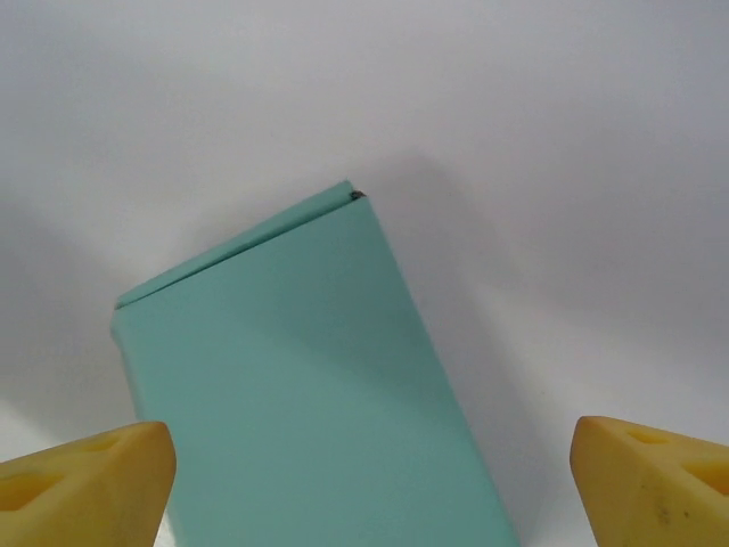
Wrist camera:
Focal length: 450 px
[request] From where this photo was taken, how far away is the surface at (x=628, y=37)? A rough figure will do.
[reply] Roughly 0.19 m.
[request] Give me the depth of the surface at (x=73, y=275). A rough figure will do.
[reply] Roughly 0.22 m.
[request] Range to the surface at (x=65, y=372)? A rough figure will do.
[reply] Roughly 0.21 m.
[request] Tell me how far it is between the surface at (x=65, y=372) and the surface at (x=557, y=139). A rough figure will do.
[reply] Roughly 0.25 m.
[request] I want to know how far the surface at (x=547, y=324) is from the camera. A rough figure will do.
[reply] Roughly 0.18 m.
